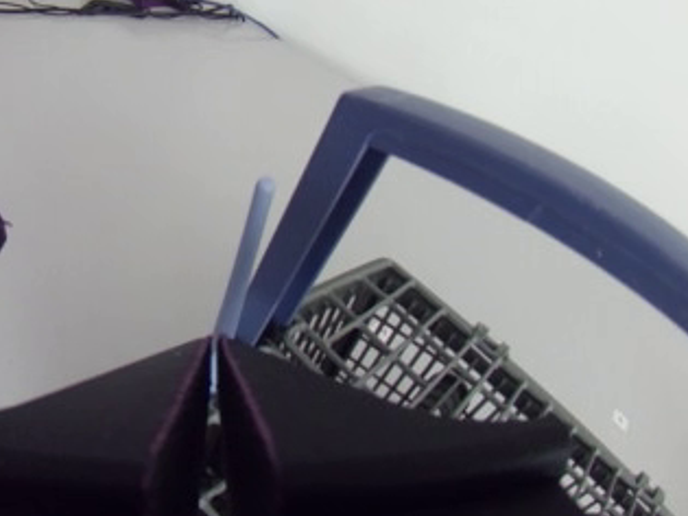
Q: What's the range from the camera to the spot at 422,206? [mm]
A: The spot at 422,206 sits about 499mm away.
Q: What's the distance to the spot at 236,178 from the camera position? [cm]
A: The camera is 42.8cm from the spot at 236,178.
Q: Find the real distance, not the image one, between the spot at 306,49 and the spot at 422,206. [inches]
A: Roughly 16.1in.
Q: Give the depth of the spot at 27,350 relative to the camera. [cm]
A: It's 23.5cm away.
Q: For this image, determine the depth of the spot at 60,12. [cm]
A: 61.4cm.
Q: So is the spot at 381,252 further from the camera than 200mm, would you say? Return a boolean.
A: True
